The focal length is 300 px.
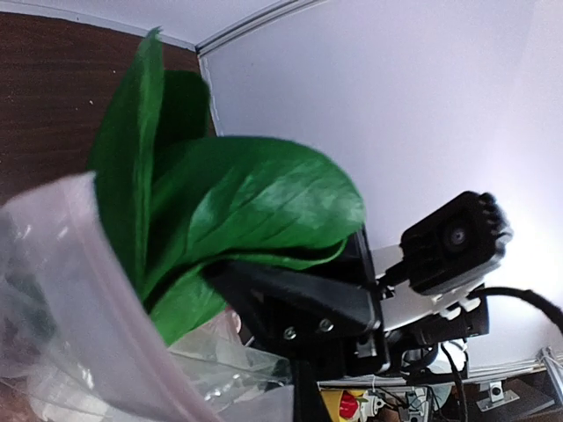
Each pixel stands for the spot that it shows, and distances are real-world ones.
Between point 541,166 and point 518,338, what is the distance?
448 millimetres

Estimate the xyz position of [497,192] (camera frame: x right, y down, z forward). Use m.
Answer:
(0.457, -0.062, 0.537)

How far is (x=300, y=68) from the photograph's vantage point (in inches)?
24.38

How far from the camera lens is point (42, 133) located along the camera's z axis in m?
0.296

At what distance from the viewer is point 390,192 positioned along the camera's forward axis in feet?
2.053

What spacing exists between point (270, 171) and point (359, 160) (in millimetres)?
574

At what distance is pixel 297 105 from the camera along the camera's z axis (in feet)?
2.117

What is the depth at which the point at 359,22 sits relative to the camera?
546 millimetres

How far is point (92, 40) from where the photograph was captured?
37.1cm

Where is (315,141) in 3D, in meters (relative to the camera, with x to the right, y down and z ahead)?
(0.061, -0.180, 0.654)

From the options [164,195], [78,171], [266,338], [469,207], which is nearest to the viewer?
[164,195]

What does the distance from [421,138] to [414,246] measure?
51.9 centimetres

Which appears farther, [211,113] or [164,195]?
[211,113]

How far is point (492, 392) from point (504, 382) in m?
0.048

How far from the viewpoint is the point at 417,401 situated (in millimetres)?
714

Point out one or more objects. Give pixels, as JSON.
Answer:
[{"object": "pale zipper strip", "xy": [120, 295]}]

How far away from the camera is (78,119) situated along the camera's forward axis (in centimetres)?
35.1

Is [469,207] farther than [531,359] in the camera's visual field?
No
